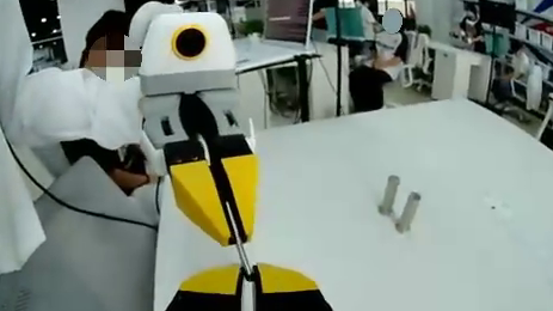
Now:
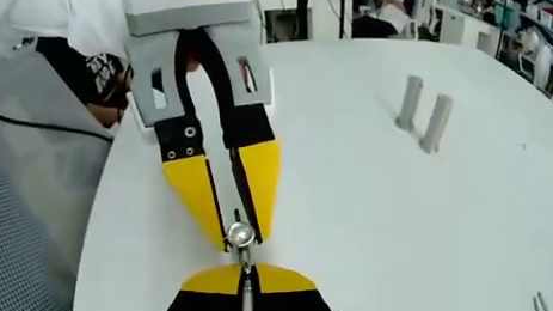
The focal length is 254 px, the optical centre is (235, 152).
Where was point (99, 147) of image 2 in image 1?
[147, 235]
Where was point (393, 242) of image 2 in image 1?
[366, 303]
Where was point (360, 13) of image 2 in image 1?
[356, 64]
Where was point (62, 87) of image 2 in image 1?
[113, 186]
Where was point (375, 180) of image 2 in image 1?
[357, 260]
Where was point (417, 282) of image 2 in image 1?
out of view
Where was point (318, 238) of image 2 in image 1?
hidden
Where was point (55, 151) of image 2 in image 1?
[116, 242]
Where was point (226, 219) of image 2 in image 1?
hidden
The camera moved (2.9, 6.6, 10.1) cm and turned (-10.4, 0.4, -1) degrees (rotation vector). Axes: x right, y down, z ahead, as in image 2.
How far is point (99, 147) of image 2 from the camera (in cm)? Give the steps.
Same point in image 1: (147, 235)
Lens distortion: too large to triangulate
Estimated depth ≈ 29.5 cm
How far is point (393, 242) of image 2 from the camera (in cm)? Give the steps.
Same point in image 1: (366, 303)
Lens distortion: too large to triangulate
Estimated depth ≈ 15.7 cm
